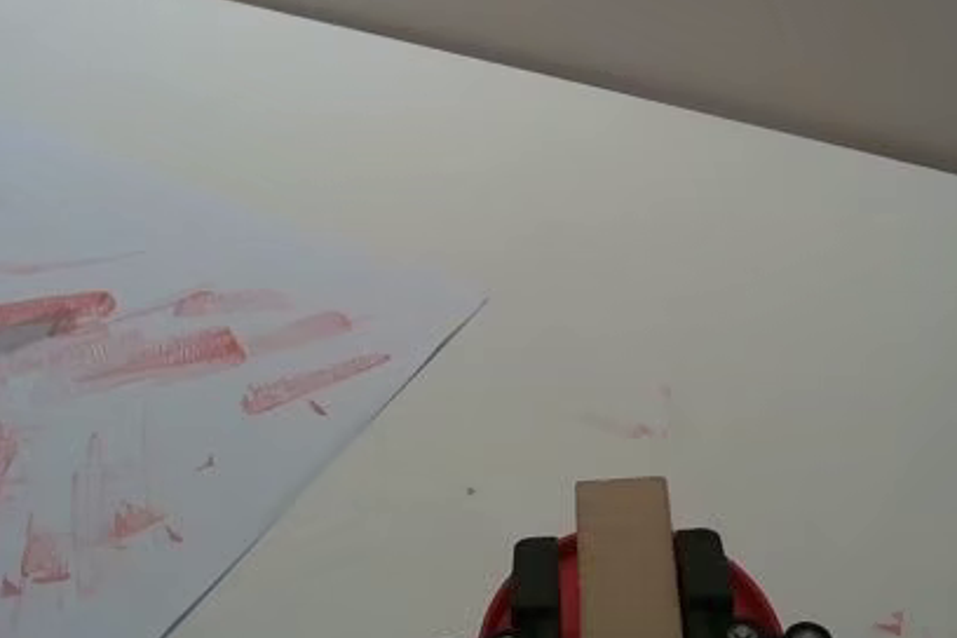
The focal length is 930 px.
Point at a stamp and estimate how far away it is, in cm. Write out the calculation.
Position in the image: (625, 587)
Endpoints: (582, 617), (678, 612)
Apparent span = sqrt((678 - 582)**2 + (617 - 612)**2) = 96 px
True span ~ 1.6 cm
Distance from the camera = focal length * true span / apparent span = 930 * 1.6 / 96 = 15.5 cm
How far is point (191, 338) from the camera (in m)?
0.28
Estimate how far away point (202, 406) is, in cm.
26.0
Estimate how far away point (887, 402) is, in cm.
28.1
